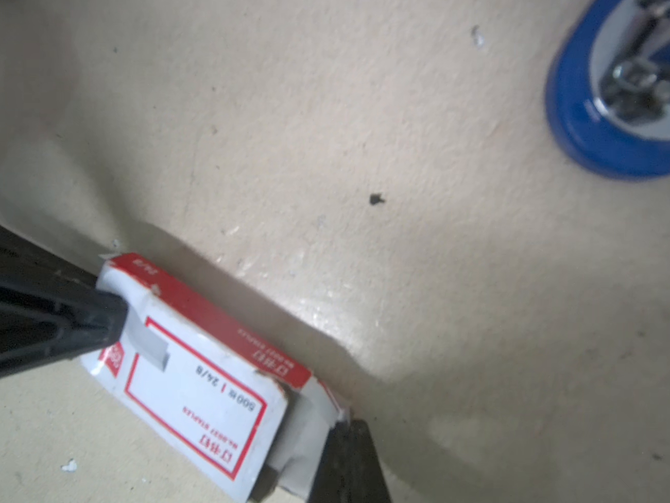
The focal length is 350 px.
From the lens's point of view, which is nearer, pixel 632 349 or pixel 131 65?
pixel 632 349

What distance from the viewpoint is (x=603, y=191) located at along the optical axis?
78 mm

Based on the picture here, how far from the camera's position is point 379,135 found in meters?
0.093

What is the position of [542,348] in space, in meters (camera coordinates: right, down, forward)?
(0.053, 0.023, 0.086)

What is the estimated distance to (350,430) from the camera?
8.9 cm

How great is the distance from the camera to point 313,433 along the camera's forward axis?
9.7 centimetres

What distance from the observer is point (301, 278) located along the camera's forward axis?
0.106 meters

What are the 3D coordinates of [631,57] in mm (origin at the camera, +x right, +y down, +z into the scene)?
(58, -36, 66)

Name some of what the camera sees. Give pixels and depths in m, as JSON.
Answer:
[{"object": "box", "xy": [201, 388], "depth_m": 0.102}, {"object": "stapler", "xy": [661, 78], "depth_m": 0.062}]

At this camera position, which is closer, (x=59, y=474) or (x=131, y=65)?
(x=131, y=65)

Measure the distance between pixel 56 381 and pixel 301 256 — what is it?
0.122 metres

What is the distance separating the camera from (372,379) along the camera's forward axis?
0.102 metres

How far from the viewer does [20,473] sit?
0.161 metres

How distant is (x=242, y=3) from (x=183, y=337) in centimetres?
9.2

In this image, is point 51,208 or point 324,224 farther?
point 51,208

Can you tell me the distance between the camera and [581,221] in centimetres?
8.0

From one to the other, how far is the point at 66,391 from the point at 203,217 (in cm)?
9.7

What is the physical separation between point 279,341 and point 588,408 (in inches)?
3.37
